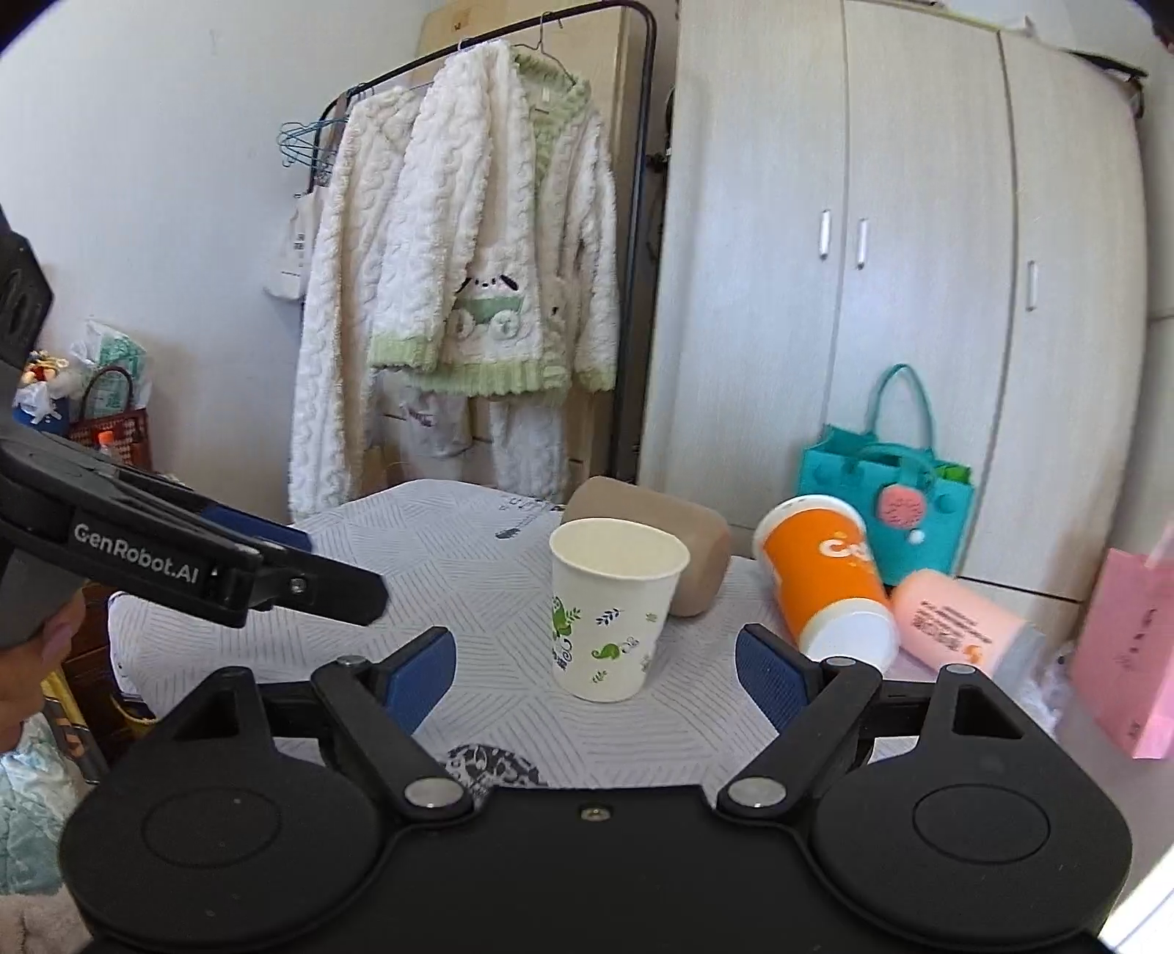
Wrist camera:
For the leaf-printed paper cup seen at (617, 571), the width is 0.057m.
Between the orange cup seen at (813, 544) and the wardrobe seen at (890, 183), the one closer to the camera is the orange cup.
The true length of the leaf-printed paper cup seen at (617, 571), not its pixel size, is 0.096m.
